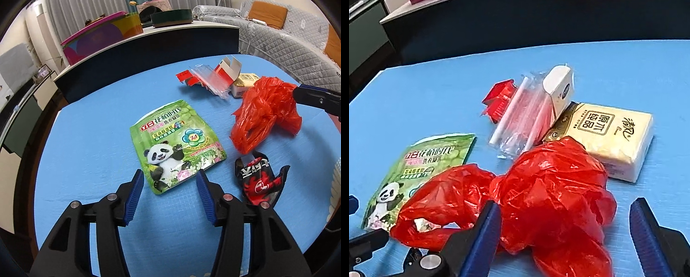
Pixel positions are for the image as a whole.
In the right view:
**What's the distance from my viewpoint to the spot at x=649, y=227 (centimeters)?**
~9.0 centimeters

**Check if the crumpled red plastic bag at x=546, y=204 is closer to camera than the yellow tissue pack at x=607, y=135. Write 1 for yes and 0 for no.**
1

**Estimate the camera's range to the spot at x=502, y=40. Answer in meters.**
~0.414 meters

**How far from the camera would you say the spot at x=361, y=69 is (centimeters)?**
~137.3 centimeters

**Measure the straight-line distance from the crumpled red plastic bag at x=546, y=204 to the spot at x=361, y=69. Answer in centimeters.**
~158.5 centimeters

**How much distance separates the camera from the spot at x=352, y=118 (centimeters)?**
~42.5 centimeters

